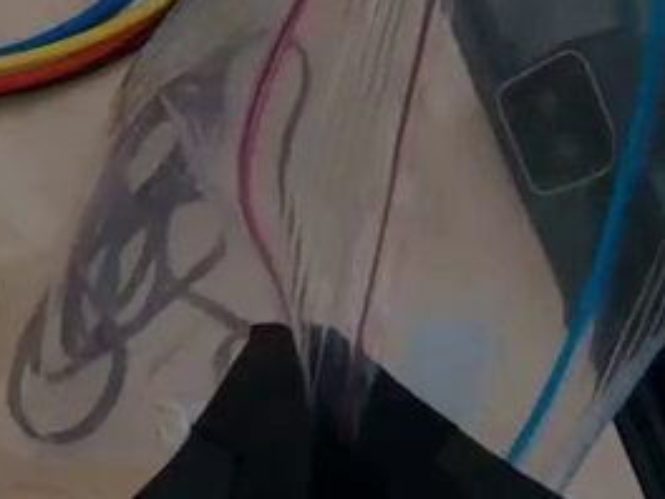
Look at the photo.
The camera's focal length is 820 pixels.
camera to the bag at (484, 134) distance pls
The depth of the bag at (484, 134) is 31.2cm.
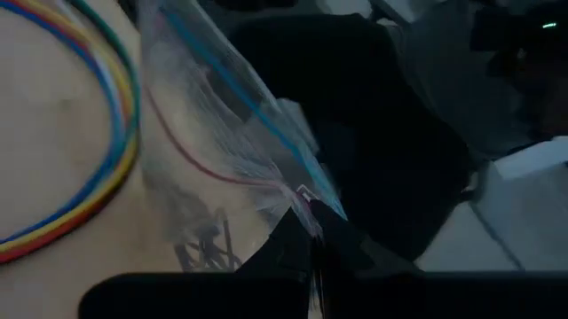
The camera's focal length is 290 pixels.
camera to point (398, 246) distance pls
The depth of point (398, 246) is 50.8cm.
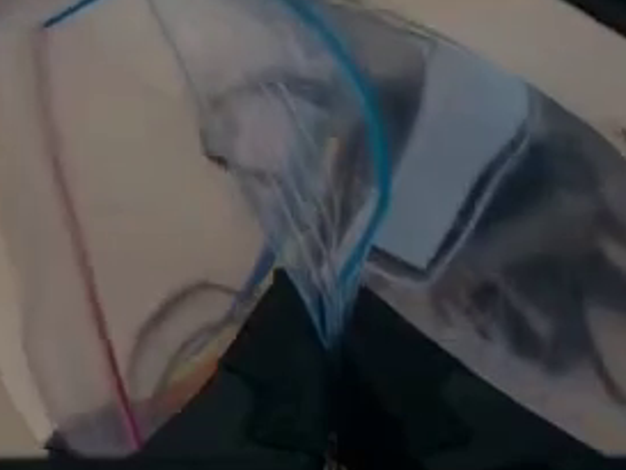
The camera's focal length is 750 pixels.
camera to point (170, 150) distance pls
The depth of point (170, 150) is 29.2cm.
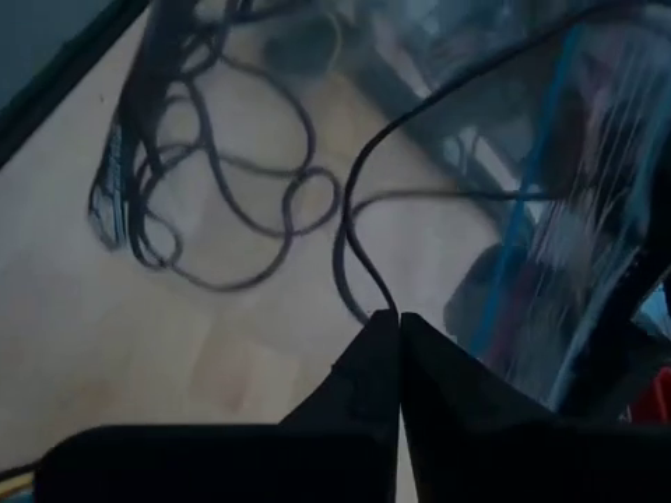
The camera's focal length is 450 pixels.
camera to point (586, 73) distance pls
The depth of point (586, 73) is 11.2cm.
